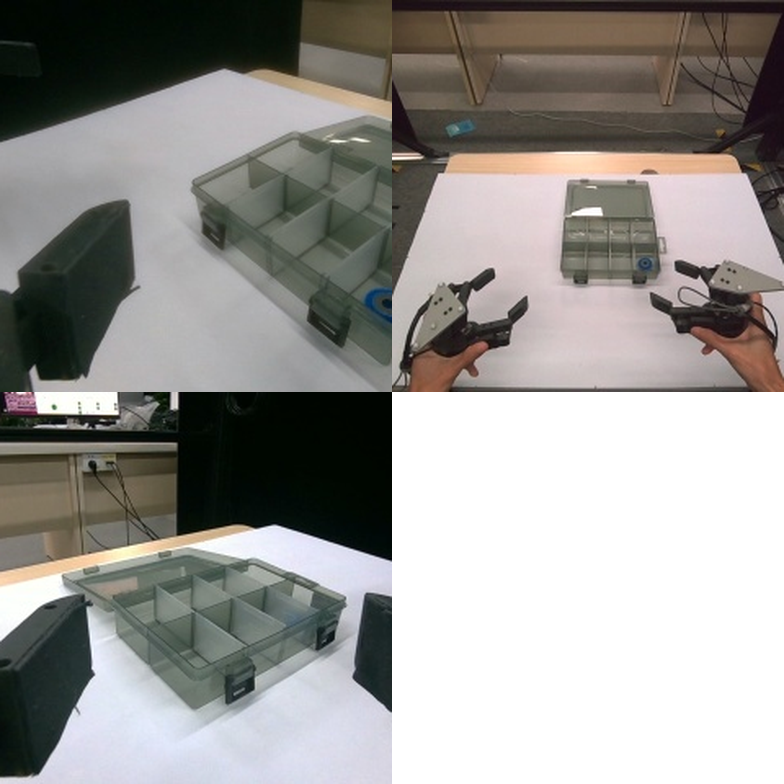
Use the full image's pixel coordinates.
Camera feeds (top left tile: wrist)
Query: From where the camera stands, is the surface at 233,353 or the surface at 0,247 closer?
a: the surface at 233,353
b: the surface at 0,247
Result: a
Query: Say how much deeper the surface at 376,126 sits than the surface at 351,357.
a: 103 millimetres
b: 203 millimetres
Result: b
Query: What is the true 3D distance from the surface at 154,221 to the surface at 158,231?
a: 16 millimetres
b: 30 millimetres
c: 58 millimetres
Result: a
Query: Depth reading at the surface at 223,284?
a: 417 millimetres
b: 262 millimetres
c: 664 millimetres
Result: b
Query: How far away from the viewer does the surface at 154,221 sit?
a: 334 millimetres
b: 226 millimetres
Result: a
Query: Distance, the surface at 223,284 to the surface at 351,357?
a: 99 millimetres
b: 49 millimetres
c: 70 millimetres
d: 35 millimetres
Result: a
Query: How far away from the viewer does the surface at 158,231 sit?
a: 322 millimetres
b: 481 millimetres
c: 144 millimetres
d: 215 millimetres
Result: a
